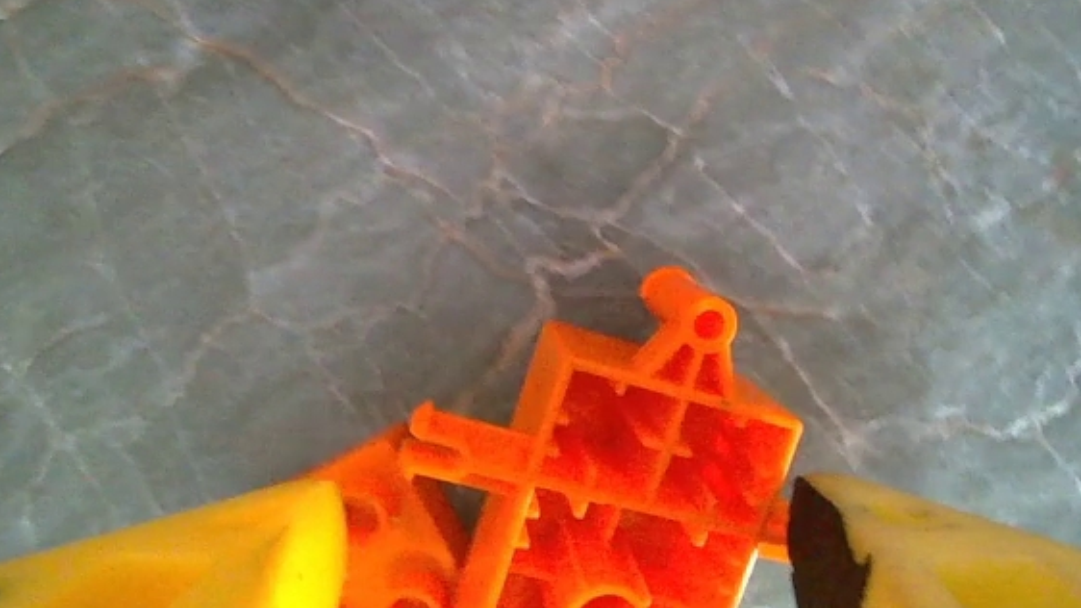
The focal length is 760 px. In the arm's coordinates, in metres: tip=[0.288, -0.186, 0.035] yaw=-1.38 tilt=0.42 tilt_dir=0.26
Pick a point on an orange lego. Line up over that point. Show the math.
Orange lego: pixel (616, 514)
Spot straight below the gripper: (558, 516)
Gap right in the picture ≈ 0.007 m
Gap up in the picture ≈ -0.001 m
Picture right, in the arm's axes = (cos(yaw), sin(yaw)) = (cos(-1.38), sin(-1.38)) = (0.190, -0.982)
Picture up, in the arm's axes = (-sin(yaw), cos(yaw)) = (0.982, 0.190)
Move = gap right × picture right + gap up × picture up = 0.007 × (0.190, -0.982) + (-0.001) × (0.982, 0.190) = (0.000, -0.007) m
New position = tip + move = (0.288, -0.186) + (0.000, -0.007) = (0.288, -0.193) m
Distance to move = √(0.000² + (-0.007)²) = 0.007 m
Lined up before the move (within 0.02 m)? 0.007 < 0.02, so yes
